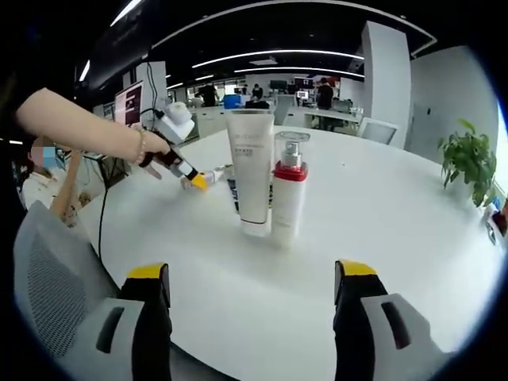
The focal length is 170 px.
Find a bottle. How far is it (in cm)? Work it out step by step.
Location: (291, 170)
Edges: (273, 188), (304, 190)
Size in the image = √((304 - 273)² + (190 - 188)²) = 31 px
Actual size ≈ 3.7 cm
Distance from the camera = focal length × actual size / size in the image = 170 × 3.7 / 31 = 20.3 cm
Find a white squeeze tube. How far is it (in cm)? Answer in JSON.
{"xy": [249, 127], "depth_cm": 19.0}
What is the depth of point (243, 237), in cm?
27.3
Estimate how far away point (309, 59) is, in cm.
424.7
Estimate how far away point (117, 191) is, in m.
0.43
